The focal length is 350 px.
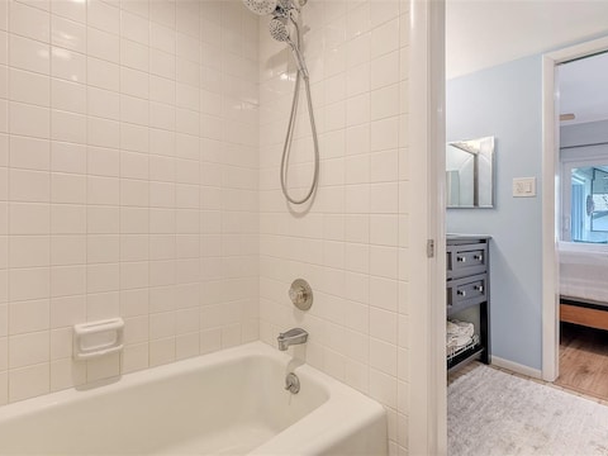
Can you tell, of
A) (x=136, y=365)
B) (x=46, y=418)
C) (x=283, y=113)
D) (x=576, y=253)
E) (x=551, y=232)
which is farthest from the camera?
(x=576, y=253)

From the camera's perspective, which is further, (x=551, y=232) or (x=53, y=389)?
(x=551, y=232)

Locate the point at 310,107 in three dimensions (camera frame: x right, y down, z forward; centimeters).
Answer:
(2, -50, 144)

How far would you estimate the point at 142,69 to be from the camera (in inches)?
51.8

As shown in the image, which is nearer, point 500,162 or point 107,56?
point 107,56

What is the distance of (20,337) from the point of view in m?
1.07

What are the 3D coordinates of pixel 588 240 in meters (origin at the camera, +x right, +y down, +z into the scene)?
(4.08, 0.17, 5.46)

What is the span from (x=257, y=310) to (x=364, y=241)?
2.43ft

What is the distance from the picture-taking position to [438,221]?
113 cm

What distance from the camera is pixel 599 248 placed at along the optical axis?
13.6 ft

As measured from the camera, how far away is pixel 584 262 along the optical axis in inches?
123

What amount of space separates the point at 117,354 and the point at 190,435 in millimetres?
455

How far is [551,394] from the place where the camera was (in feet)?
7.35

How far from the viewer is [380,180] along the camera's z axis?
1222 mm

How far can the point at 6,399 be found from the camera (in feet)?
3.45

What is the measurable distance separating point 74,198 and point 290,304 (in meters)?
0.97

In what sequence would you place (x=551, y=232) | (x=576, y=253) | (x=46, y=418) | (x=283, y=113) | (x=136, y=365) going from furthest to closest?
(x=576, y=253)
(x=551, y=232)
(x=283, y=113)
(x=136, y=365)
(x=46, y=418)

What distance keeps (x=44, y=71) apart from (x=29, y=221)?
0.51 m

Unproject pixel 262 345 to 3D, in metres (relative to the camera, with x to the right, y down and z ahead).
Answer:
(-0.21, 0.57, 1.68)

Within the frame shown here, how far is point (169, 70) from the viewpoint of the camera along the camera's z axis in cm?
139

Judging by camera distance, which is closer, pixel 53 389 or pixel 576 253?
pixel 53 389

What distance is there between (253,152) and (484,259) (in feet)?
6.23

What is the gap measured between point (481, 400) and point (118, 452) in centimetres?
195
